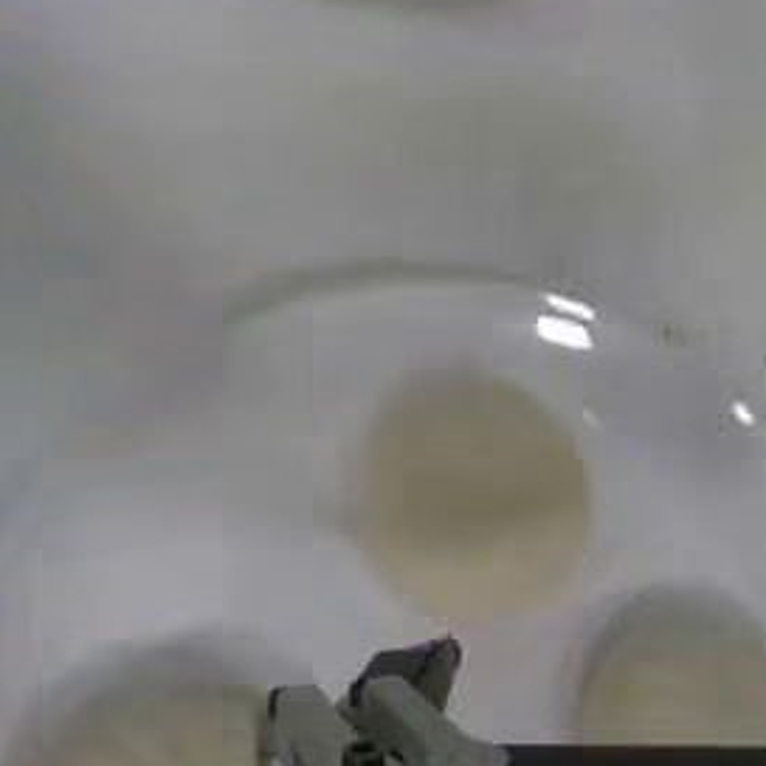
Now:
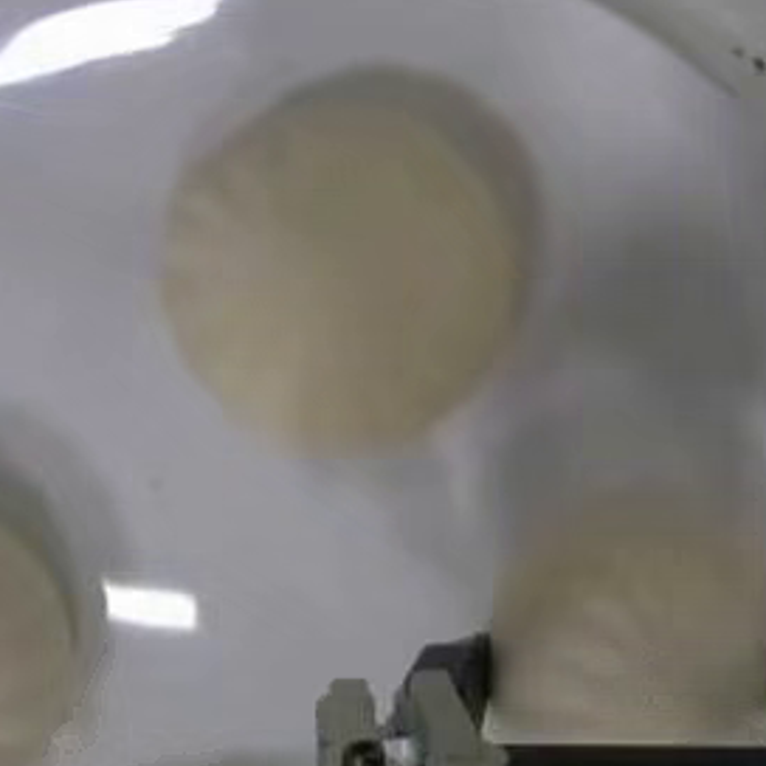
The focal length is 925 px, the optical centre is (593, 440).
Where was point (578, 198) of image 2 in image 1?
[583, 424]
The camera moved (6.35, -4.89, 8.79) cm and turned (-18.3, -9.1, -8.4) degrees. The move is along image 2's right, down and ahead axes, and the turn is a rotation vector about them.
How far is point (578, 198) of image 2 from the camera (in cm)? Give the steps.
Match in image 1: (583, 424)
Lens distortion: small
Without the rotation = (583, 424) rotated by (18.3, 9.1, 8.4) degrees = (761, 125)
Shift in x = 761 - 578 = 183 px
Pixels from centre = 761 - 593 = 168 px
Depth = (focal length * move right - pixels from centre * move ahead) / shift = (925 * 6.35 - 168 * 8.79) / 183 = (5873.75 - 1476.72) / 183 = 4397.03 / 183 = 24.0 cm
